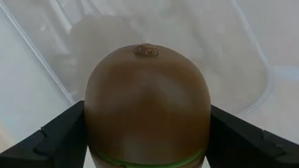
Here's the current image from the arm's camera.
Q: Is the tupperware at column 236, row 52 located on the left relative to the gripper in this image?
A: No
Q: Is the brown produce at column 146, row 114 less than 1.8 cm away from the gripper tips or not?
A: No
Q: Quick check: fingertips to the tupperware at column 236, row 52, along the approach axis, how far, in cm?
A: Approximately 4.1 cm.
